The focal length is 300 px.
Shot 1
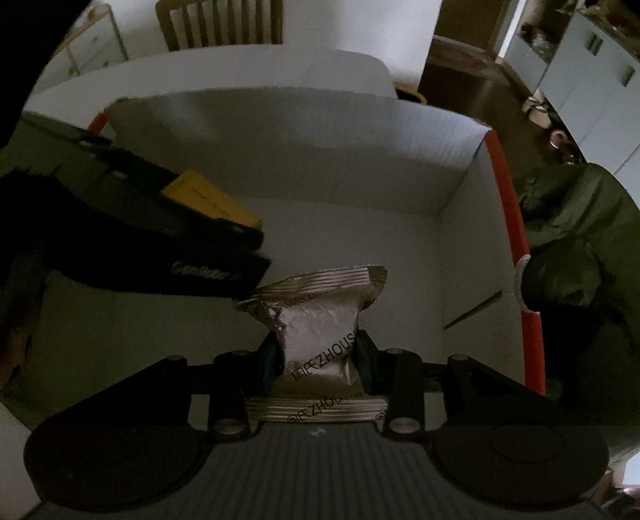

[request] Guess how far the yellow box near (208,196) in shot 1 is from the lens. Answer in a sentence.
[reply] It's 17.1 cm away.
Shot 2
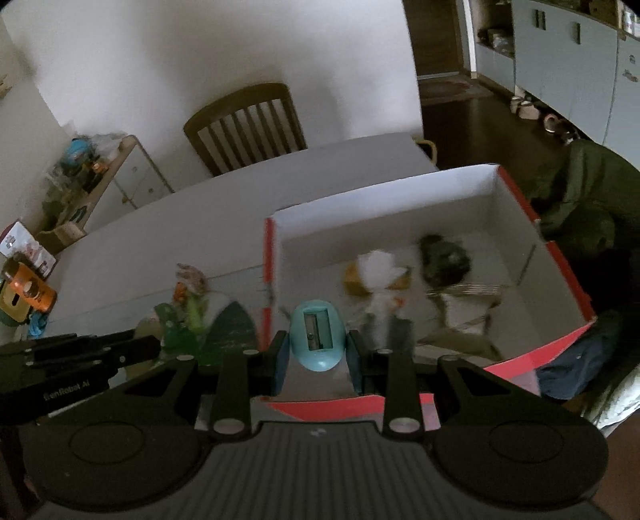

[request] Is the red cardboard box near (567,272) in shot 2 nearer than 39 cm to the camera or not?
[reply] Yes.
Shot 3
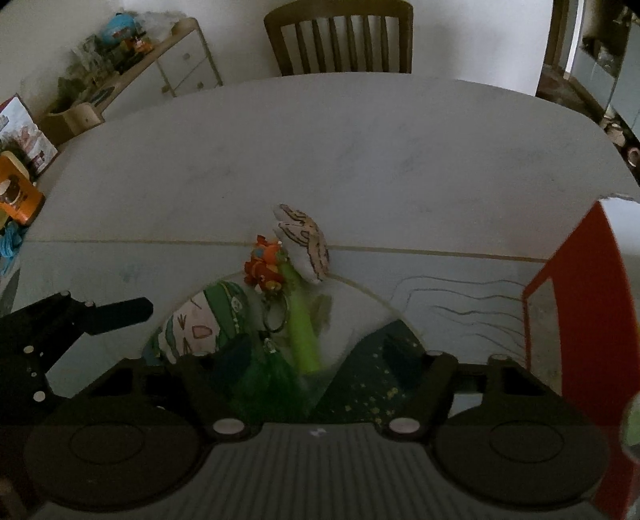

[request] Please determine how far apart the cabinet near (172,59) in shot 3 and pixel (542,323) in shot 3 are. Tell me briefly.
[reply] Looks like 106.8 cm.
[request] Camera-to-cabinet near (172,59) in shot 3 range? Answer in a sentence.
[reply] The cabinet near (172,59) in shot 3 sits about 69.6 cm away.
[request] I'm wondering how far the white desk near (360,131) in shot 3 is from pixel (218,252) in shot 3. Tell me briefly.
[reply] Approximately 19.1 cm.
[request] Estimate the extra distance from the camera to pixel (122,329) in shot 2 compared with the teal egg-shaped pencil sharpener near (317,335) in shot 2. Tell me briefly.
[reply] Looks like 31.1 cm.
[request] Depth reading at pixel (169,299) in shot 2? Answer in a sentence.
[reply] It's roughly 45.4 cm from the lens.
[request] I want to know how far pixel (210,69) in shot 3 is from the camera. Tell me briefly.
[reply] Somewhere near 91.2 cm.
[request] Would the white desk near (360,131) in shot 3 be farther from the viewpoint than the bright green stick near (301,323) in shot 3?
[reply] Yes.
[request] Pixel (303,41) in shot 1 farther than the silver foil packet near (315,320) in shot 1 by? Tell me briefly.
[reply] Around 78.7 cm deeper.
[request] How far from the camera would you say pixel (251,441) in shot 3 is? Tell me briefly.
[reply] Estimated at 5.1 cm.
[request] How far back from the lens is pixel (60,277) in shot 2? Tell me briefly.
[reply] Estimated at 65.8 cm.
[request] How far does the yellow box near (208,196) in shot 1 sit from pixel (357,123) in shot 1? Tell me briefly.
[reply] ~10.3 cm
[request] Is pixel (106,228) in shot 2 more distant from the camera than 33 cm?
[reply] Yes.
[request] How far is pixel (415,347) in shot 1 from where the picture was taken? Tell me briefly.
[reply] About 20.2 cm.
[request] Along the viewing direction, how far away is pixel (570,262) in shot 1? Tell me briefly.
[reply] Somewhere near 34.6 cm.
